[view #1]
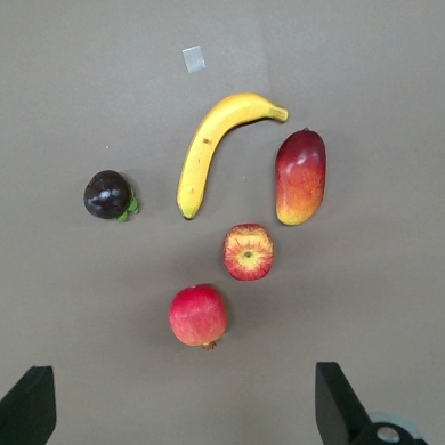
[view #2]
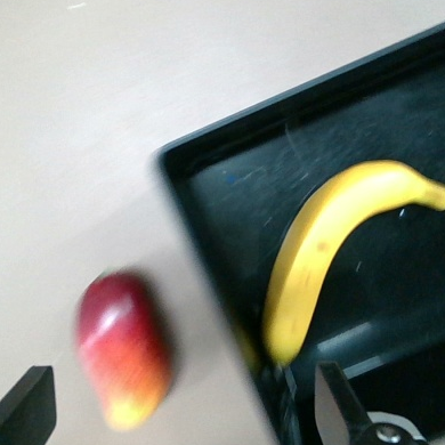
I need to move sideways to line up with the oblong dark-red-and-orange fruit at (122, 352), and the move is 0.06 m left.
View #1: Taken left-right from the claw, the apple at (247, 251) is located 0.05 m right.
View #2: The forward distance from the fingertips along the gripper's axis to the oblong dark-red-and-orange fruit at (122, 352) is 0.15 m.
